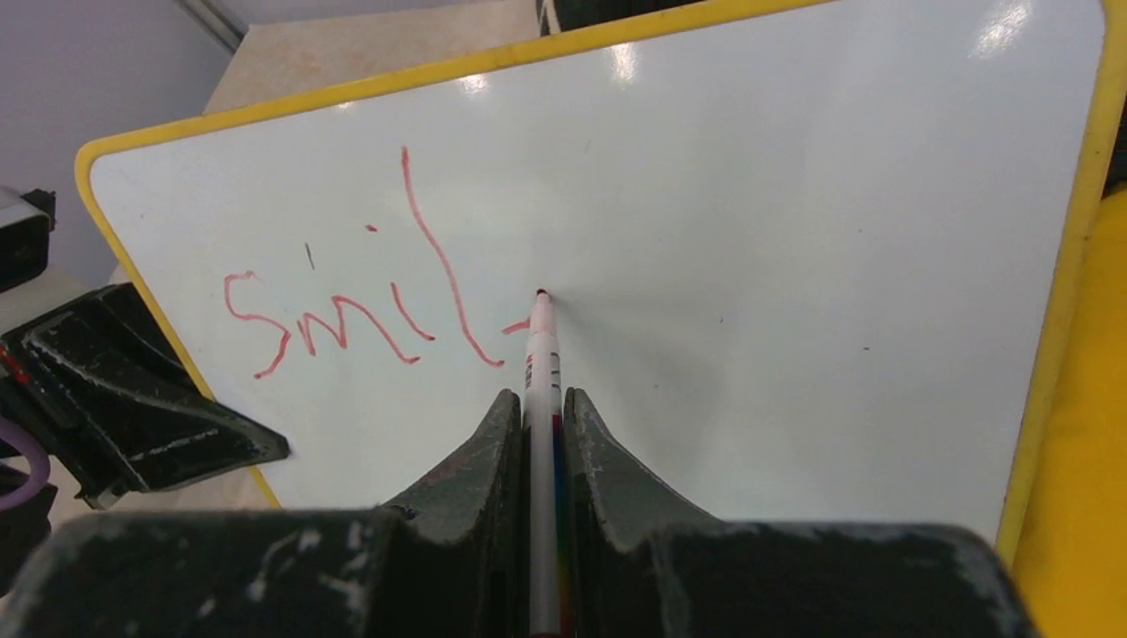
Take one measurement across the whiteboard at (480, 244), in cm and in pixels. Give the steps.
True size ≈ 34.2 cm
Edge pixels: (112, 228), (1053, 270)
Size in pixels = √((1053 − 112)² + (270 − 228)²) = 942 px
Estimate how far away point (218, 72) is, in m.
0.725
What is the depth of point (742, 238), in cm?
17.1
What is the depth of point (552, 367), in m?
0.157
